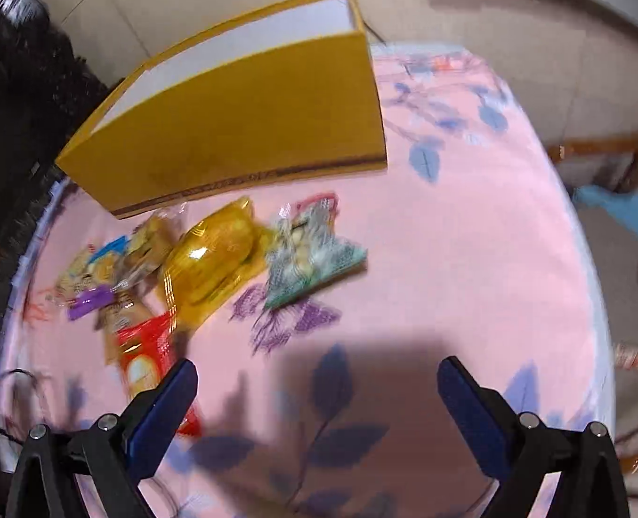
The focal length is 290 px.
Prompt: Which object has the greater depth, point x=560, y=293 or point x=316, y=171? Format: JSON
Response: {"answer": "point x=316, y=171"}

Prompt: What depth would a depth sensor at the camera report for the red packet located at x=148, y=351, in m? Format: JSON
Response: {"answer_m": 0.162}

Prompt: Next, the distance between point x=104, y=92 and the red packet located at x=148, y=351. (Unit: m) Format: JSON
Response: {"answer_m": 0.487}

Prompt: Can you tell if point x=482, y=226 is closer to the camera than point x=104, y=92? Format: JSON
Response: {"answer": true}

Prompt: Taking depth into account, what's the distance between point x=560, y=293 and point x=316, y=171, in m? Format: JSON
Response: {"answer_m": 0.206}

